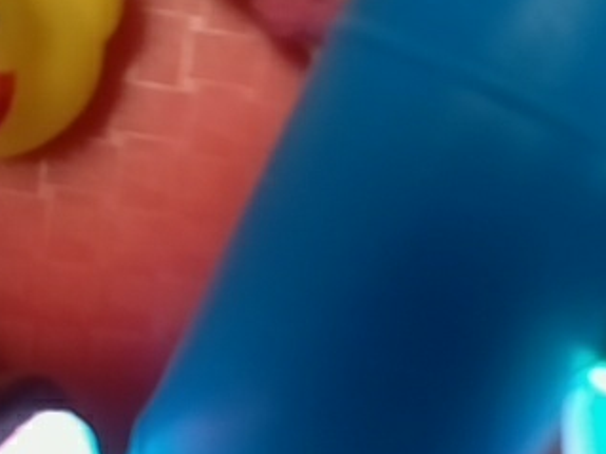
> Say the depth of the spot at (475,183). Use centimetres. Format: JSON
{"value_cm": 6.1}
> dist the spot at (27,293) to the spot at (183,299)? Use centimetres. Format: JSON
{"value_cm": 2.4}
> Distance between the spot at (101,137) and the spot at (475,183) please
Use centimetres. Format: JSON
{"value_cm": 6.1}
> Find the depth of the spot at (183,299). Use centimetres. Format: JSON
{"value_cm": 10.0}
